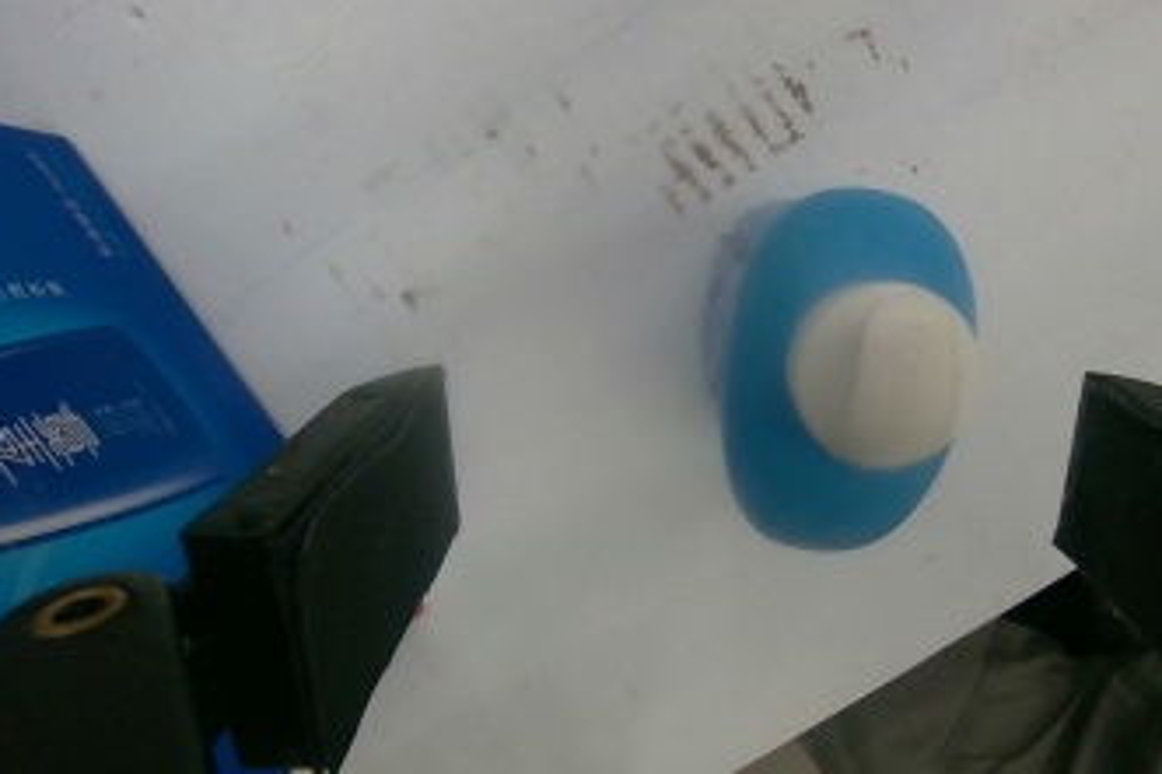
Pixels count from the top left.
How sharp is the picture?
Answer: Slightly blurry and soft
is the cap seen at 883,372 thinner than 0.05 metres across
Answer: Yes.
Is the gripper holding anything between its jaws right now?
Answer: No, the jaws are open and not gripping anything.
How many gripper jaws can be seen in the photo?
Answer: Two gripper jaws can be seen.
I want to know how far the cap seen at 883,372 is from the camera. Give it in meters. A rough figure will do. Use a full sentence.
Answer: The cap seen at 883,372 appears at a camera distance of 0.12 metres.
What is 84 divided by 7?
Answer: 12
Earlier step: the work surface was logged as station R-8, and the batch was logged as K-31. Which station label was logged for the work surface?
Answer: The work surface was logged as station R-8.
